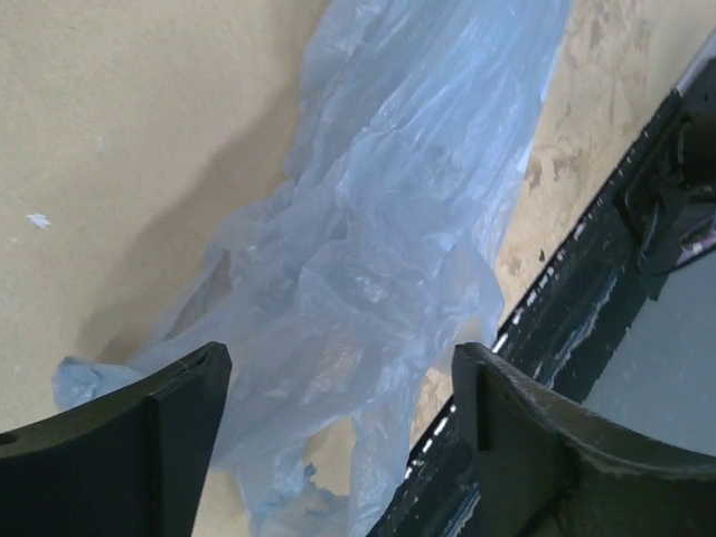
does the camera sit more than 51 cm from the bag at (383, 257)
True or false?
false
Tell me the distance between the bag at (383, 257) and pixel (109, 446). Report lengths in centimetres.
16.6 cm
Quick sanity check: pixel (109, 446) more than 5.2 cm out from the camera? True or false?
true
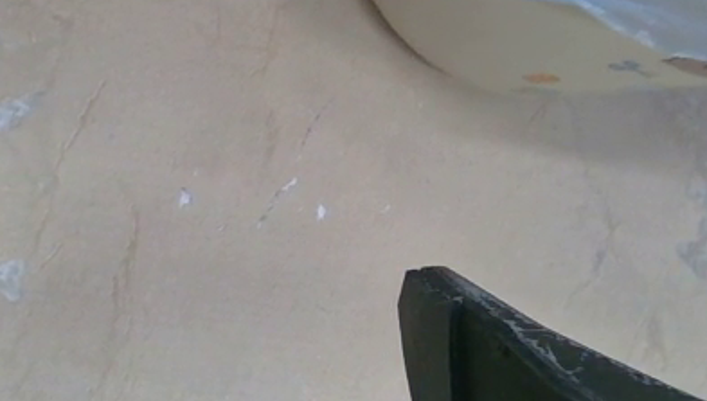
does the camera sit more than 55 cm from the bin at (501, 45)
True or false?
false
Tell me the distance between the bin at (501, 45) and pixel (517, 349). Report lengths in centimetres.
25.6 cm
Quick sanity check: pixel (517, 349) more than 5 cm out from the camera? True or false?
true
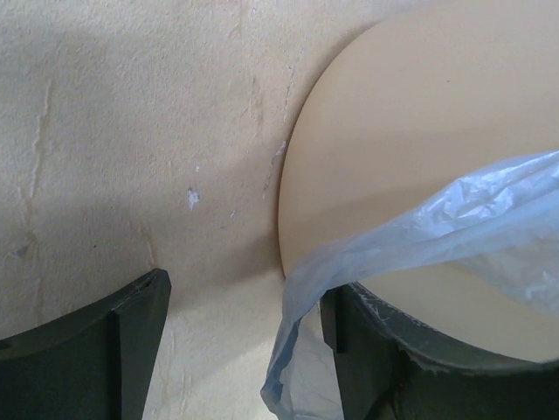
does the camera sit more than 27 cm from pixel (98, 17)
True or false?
false
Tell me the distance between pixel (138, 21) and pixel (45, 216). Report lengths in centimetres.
7.3 cm
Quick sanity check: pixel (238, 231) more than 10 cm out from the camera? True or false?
true
